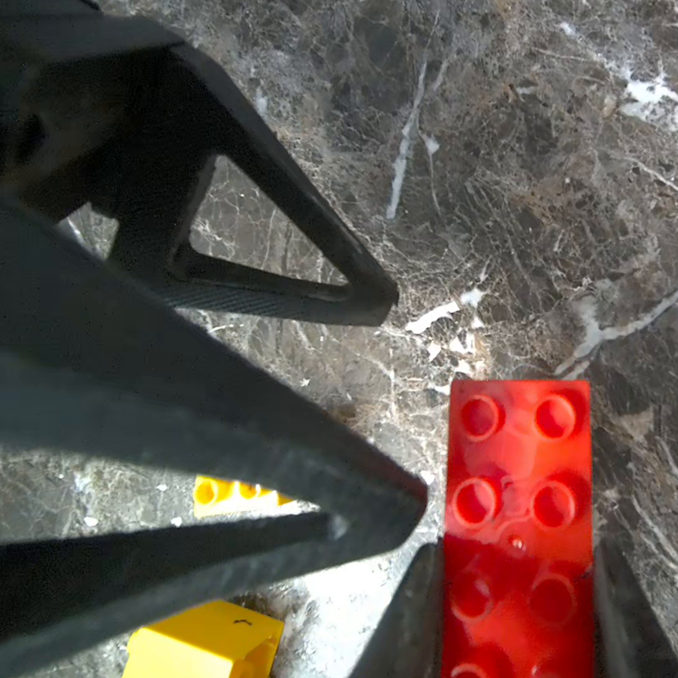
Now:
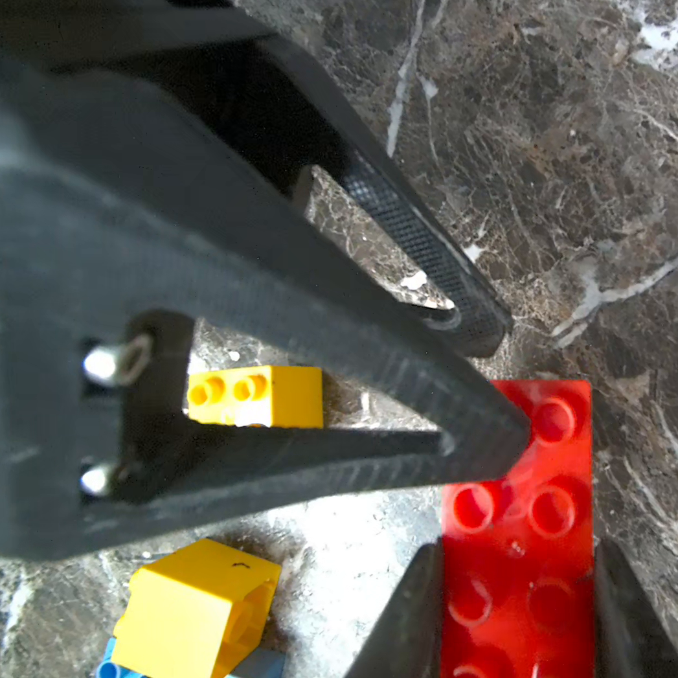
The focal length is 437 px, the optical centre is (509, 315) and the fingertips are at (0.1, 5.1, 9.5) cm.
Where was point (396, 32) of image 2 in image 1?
[400, 95]
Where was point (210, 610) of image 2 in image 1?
[210, 671]
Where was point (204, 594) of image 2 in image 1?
[205, 653]
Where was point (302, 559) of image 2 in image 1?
[306, 614]
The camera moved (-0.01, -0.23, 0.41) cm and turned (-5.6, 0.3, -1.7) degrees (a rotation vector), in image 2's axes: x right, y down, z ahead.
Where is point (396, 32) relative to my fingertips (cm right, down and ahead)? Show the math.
In image 1: (400, 95)
Lens distortion: small
Without the rotation = (400, 95) rotated by (5.6, -0.3, 1.7) degrees = (399, 35)
Parallax in x = 399 - 396 = 3 px, too small to triangulate
Depth by eye ~ 21.4 cm
Right of the camera ~ -5.6 cm
Down from the camera ~ -13.0 cm
Offset = (right, down, depth) - fingertips = (-5.6, -13.0, 21.4) - (0.1, 5.1, 9.5) = (-5.7, -18.1, 11.9) cm
Is that point where the fingertips would close? no
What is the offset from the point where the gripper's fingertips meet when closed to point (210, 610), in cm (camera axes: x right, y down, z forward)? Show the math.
In image 1: (210, 671)
Lens distortion: small, but non-square pixels can throw off triangulation
Depth by eye ~ 15.8 cm
Right of the camera ~ -10.9 cm
Down from the camera ~ 10.0 cm
Offset = (right, down, depth) - fingertips = (-10.9, 10.0, 15.8) - (0.1, 5.1, 9.5) = (-11.0, 4.9, 6.3) cm
Is that point where the fingertips would close? no
